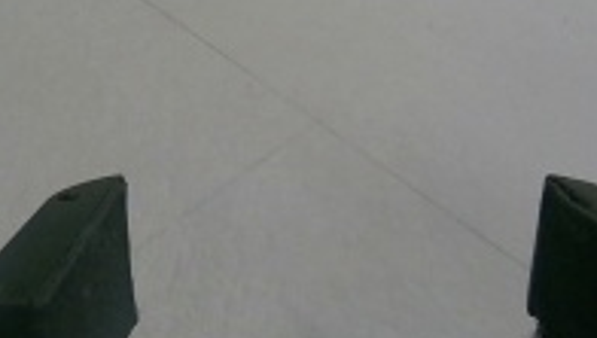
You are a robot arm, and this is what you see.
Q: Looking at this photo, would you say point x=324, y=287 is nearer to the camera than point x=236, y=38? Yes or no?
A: Yes
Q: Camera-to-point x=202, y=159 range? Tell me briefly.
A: Maybe 7.3 in.
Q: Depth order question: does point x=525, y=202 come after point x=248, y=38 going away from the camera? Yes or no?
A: No
